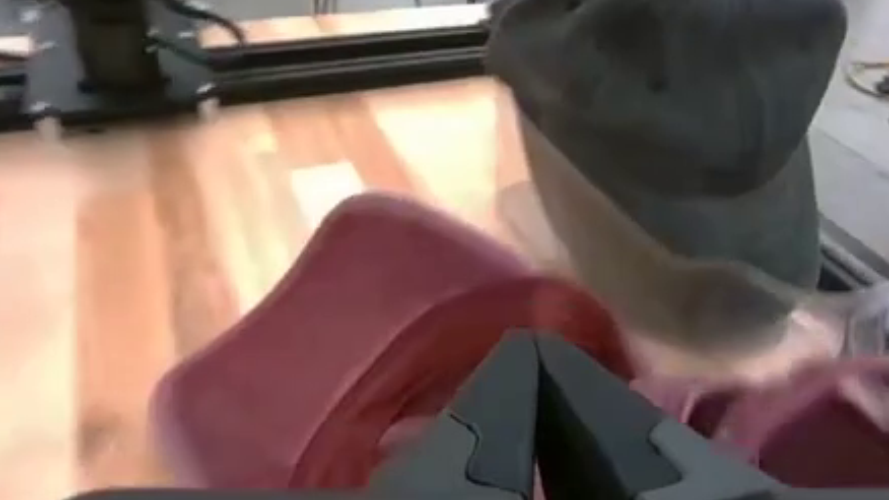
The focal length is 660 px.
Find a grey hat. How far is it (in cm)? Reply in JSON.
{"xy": [666, 39], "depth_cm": 28.5}
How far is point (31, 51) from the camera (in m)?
0.507
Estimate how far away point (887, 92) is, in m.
2.831
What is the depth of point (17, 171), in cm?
42.3
